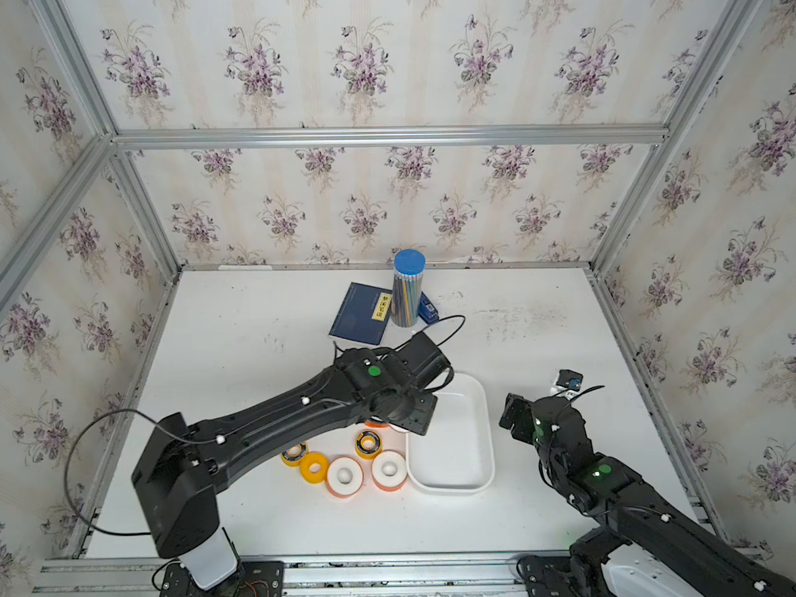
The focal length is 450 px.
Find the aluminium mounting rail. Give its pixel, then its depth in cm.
(432, 587), 76.0 cm
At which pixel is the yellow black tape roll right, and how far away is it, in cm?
(368, 444), 90.4 cm
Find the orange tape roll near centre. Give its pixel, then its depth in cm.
(344, 475), 86.4 cm
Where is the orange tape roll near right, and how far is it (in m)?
(388, 466), 0.875 m
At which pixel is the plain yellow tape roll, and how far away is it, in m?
(314, 467), 0.878 m
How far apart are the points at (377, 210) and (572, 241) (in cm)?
55.0
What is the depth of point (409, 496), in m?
0.846
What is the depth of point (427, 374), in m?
0.608
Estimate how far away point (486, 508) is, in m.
0.837
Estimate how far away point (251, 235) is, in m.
1.200
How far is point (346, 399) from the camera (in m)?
0.510
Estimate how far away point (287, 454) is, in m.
0.879
